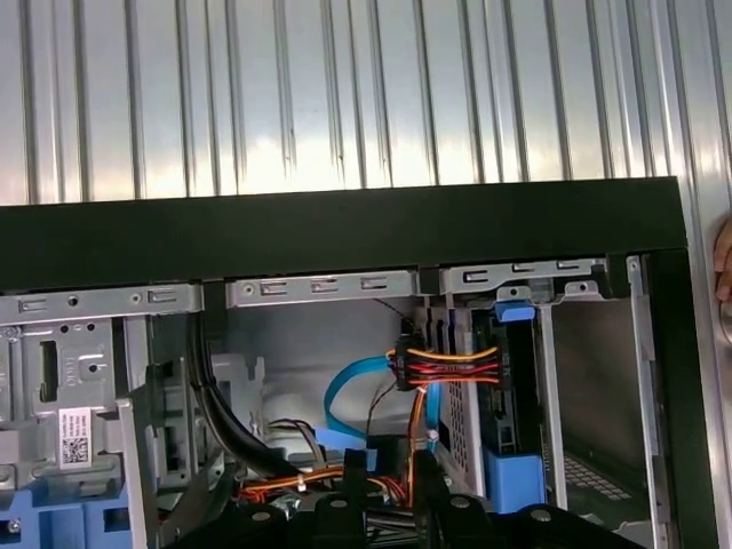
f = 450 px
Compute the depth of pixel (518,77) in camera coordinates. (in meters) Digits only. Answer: 0.398
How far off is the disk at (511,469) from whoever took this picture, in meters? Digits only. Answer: 0.215
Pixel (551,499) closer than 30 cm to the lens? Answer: Yes
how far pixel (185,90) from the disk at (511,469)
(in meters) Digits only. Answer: 0.362
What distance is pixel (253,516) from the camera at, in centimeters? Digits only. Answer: 10.2
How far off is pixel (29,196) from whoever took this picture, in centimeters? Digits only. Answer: 35.2
